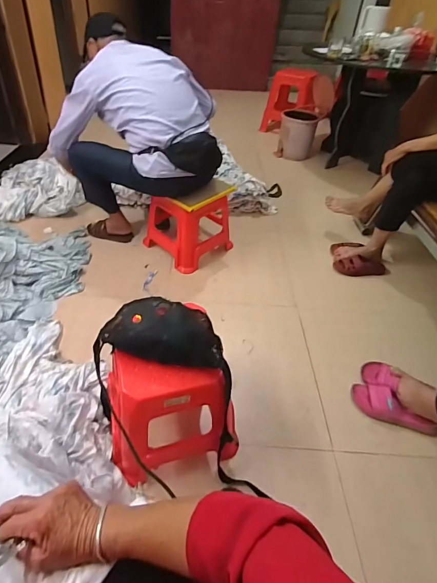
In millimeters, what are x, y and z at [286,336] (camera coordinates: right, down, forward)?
(241, 140, 1323)

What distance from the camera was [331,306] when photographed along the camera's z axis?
143.3 cm

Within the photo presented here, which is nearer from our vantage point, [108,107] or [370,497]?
[370,497]

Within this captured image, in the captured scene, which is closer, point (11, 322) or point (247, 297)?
point (11, 322)

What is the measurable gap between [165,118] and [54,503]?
1.137 meters

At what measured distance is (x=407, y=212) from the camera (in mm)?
1421

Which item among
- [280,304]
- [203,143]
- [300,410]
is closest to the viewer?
[300,410]

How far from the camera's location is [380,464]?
41.03 inches

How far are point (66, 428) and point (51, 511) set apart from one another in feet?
1.765

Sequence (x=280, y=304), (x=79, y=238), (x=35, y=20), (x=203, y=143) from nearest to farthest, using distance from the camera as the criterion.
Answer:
(x=203, y=143) < (x=280, y=304) < (x=79, y=238) < (x=35, y=20)

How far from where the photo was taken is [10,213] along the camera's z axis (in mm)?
1645

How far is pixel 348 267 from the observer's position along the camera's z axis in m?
1.577

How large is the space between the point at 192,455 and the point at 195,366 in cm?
31.2

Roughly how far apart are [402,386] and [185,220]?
0.918 meters

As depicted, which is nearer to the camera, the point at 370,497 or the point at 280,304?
the point at 370,497

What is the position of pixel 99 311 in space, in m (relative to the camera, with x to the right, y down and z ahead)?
(-0.458, 0.061, 1.330)

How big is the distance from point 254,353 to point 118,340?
56.1cm

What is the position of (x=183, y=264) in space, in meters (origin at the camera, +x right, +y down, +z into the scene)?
(-0.155, -0.137, 1.505)

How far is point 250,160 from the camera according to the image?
92.06 inches

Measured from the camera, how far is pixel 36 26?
191.6 centimetres

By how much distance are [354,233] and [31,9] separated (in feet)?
7.878

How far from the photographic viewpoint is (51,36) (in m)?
2.050

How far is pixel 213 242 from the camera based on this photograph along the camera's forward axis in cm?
157.2
